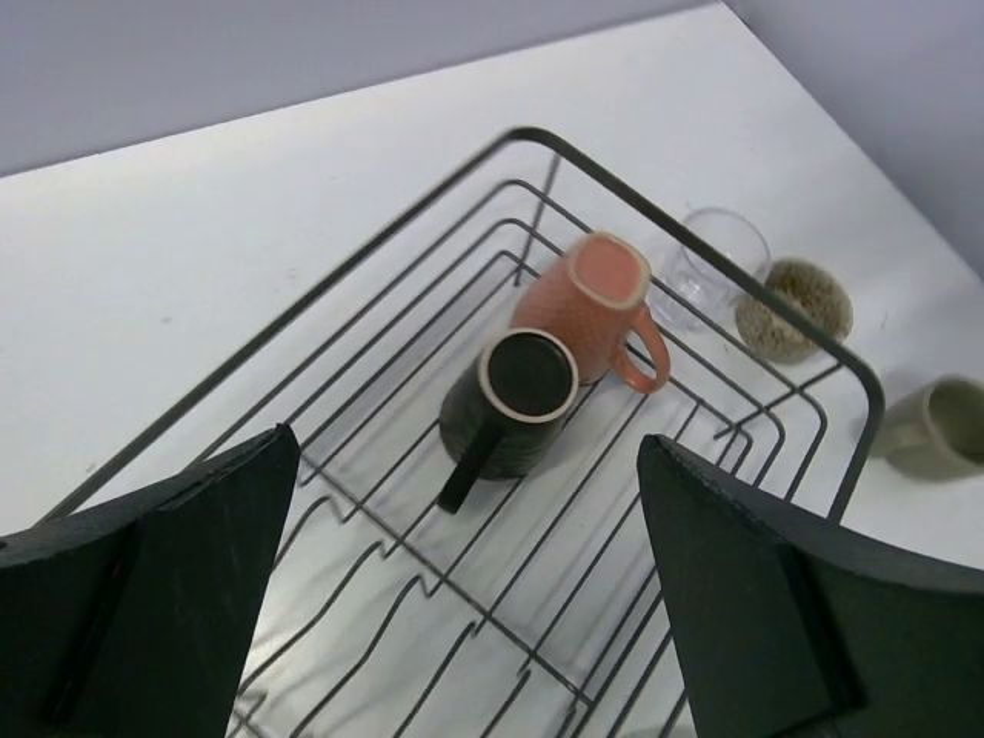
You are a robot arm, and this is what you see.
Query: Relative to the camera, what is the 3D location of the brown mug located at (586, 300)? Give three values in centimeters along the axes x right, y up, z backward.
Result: (4.9, 3.7, -30.7)
